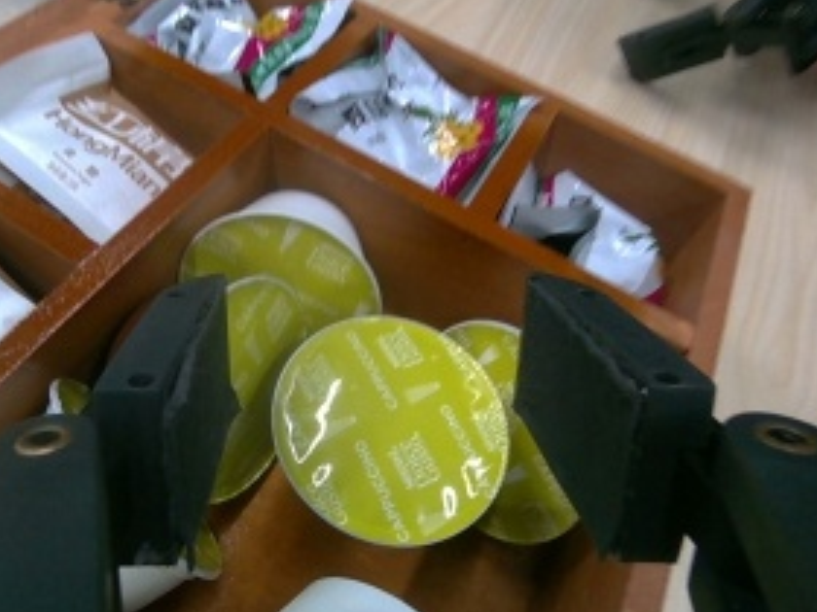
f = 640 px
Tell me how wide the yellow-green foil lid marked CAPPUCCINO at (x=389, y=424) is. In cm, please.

Maybe 5.2 centimetres.

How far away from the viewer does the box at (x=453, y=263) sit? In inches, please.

6.7 inches from the camera.

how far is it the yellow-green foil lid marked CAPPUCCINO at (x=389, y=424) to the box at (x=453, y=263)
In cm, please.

Best guess: 5.2 centimetres.

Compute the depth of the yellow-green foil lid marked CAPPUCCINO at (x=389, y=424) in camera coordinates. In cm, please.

Around 13.9 centimetres.

